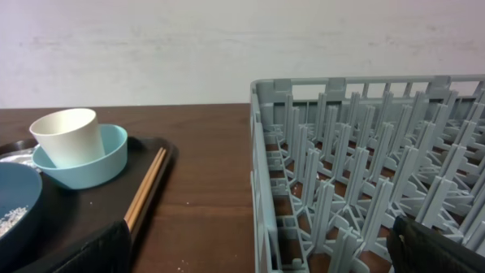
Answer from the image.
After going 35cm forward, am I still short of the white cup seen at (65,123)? no
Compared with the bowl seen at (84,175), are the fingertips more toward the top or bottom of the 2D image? bottom
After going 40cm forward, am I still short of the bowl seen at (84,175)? no
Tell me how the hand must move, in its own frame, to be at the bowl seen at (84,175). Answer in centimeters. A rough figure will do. left by 23cm, down by 11cm, forward by 22cm
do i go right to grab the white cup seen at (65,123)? no
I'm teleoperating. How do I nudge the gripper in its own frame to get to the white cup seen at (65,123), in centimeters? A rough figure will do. left by 26cm, down by 5cm, forward by 27cm
